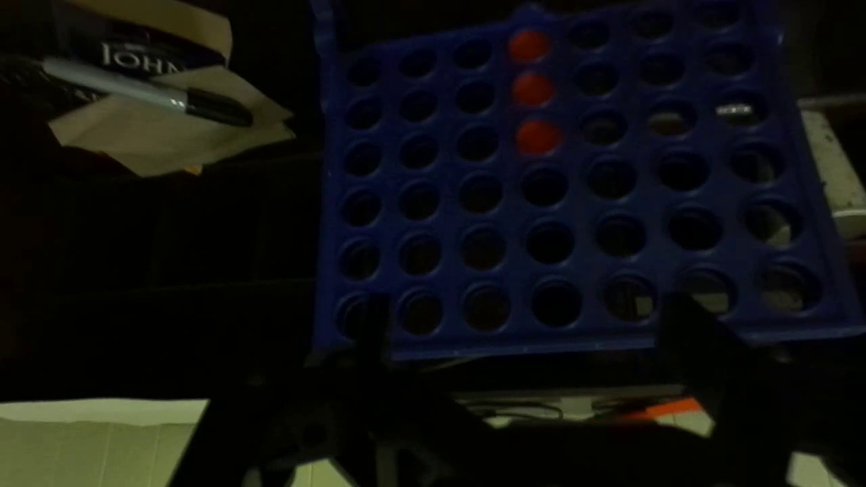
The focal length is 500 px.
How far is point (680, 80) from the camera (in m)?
0.266
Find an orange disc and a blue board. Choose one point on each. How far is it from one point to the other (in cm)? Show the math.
Orange disc: at (539, 134), depth: about 27.6 cm
Blue board: at (572, 174), depth: about 26.3 cm
Gap in the image plane: about 2.9 cm
Depth gap = 27.6 - 26.3 = 1.3 cm
Total distance = sqrt(gap in the image plane^2 + depth gap^2) = sqrt(2.9^2 + 1.3^2) = 3.2 cm
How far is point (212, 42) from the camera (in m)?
0.347
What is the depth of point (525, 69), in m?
0.289
